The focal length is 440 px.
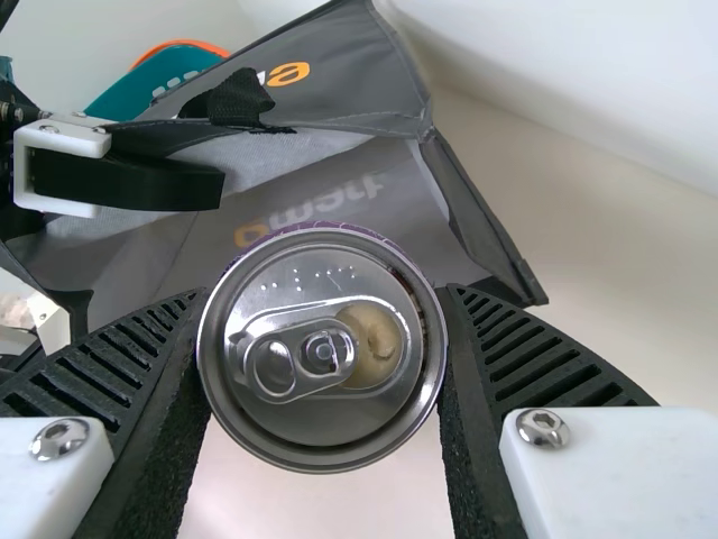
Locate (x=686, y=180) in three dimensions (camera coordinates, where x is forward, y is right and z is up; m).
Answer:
(0.388, 0.290, 0.079)

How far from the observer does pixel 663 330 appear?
34.6 cm

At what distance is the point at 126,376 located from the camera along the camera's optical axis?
0.280ft

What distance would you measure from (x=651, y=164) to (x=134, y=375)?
0.463 metres

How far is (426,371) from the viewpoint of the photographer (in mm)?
97

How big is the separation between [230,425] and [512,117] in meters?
0.490

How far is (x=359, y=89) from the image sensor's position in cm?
28.7

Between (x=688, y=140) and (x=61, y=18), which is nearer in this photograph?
(x=688, y=140)

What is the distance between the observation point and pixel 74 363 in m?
0.083

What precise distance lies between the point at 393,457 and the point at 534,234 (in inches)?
9.52

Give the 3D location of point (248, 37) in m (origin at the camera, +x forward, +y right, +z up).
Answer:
(0.900, -0.229, 0.476)

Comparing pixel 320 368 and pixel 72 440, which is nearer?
pixel 72 440

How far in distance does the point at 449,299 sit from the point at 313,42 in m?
0.355

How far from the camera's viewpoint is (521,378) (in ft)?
0.265

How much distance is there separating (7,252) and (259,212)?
0.821 feet

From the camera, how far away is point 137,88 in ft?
2.463

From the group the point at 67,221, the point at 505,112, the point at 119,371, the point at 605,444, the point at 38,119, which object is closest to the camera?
the point at 605,444

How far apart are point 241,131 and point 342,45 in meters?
0.167

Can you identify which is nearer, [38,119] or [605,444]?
[605,444]

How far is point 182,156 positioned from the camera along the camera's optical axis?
248 mm

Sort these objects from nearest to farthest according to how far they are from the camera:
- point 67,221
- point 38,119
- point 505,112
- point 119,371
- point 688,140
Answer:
1. point 119,371
2. point 38,119
3. point 67,221
4. point 688,140
5. point 505,112

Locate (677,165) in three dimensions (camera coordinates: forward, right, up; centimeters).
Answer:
(38.3, 27.9, 9.1)

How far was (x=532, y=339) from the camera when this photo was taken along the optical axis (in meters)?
0.090
